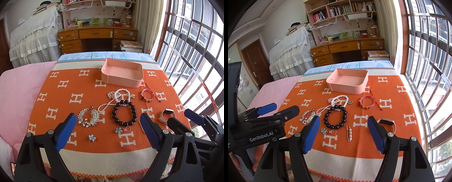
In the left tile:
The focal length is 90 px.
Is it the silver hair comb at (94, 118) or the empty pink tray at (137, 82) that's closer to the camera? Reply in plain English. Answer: Going with the silver hair comb.
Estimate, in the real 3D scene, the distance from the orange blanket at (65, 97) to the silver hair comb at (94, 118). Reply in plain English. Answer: About 14.8 centimeters apart.
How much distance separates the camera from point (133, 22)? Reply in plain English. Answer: Somewhere near 110.5 centimeters.
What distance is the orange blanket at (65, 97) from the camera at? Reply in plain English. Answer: Looks like 31.0 centimeters.
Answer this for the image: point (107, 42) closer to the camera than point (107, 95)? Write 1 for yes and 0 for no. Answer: 0
